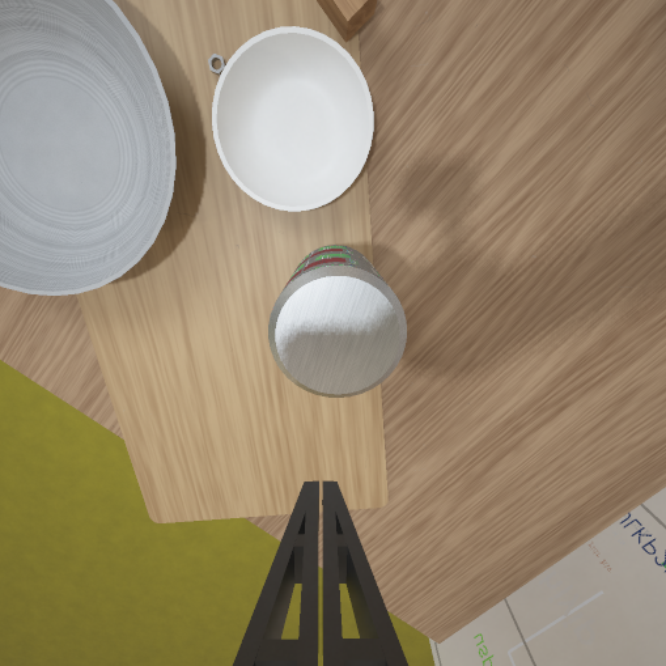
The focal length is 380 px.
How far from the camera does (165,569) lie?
56.37 inches

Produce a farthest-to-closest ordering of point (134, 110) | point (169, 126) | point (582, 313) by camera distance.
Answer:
point (582, 313), point (134, 110), point (169, 126)

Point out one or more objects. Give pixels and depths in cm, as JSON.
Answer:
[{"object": "block", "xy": [347, 3], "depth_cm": 21.5}, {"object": "nut", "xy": [212, 62], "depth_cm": 24.4}, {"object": "can", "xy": [336, 325], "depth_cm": 17.3}, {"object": "bowl", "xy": [292, 118], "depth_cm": 25.3}]

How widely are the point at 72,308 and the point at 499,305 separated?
340mm

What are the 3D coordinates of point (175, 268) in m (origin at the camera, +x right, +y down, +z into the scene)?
(-0.121, -0.049, 0.286)

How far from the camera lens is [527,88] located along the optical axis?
0.26 m

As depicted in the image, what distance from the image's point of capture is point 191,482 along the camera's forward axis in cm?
34.5

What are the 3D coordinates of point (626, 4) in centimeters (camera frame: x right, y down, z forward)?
(17.9, -20.1, 24.3)

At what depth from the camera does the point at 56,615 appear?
1508mm

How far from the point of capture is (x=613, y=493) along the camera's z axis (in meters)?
0.35

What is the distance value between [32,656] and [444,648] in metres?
2.17

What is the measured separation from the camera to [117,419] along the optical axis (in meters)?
0.33

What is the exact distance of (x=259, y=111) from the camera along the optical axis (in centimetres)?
25.2

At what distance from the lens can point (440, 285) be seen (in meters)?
0.29

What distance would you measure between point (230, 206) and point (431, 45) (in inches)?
6.54

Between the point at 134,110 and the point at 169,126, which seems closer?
the point at 169,126

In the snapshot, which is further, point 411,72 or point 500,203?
point 500,203

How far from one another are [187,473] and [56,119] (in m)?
0.29
